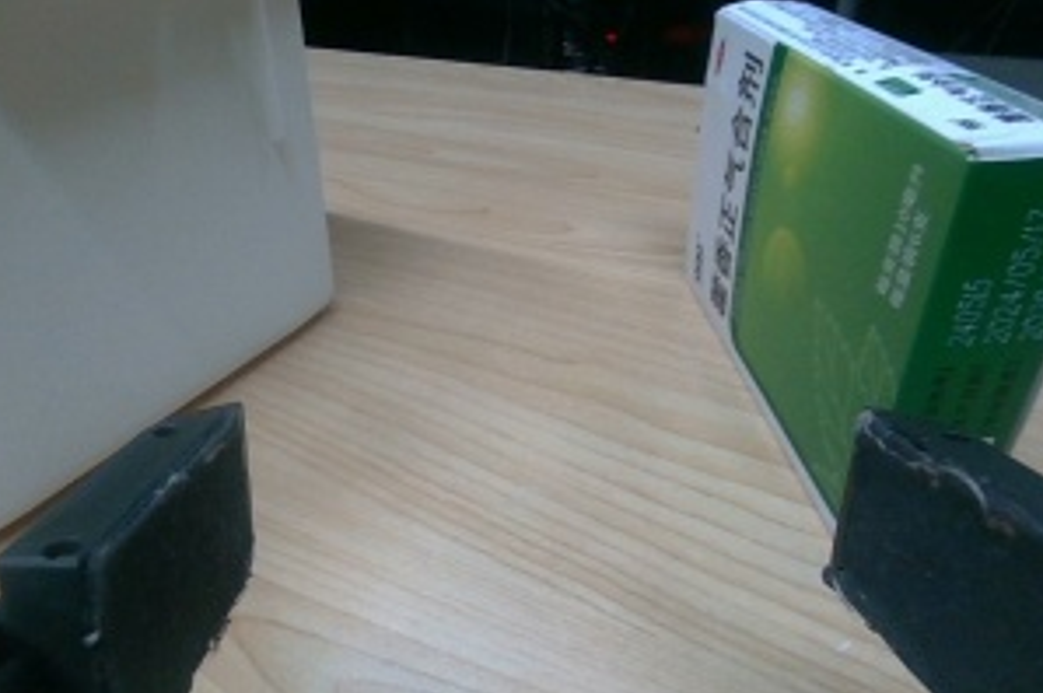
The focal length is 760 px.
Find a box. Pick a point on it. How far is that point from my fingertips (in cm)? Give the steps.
Where the fingertips would meet: pixel (527, 460), depth ~ 11.2 cm
Box: pixel (908, 194), depth ~ 13.8 cm
Ahead = object depth - fingertip depth = 13.8 - 11.2 = 2.6 cm
Right of the fingertips ~ 7.1 cm
Down from the fingertips ~ -4.7 cm
Distance = sqrt(ahead**2 + right**2 + down**2) = sqrt(2.6**2 + 7.1**2 + (-4.7)**2) = 8.9 cm
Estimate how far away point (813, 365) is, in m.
0.181
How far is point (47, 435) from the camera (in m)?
0.189
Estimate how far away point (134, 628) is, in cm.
6.9
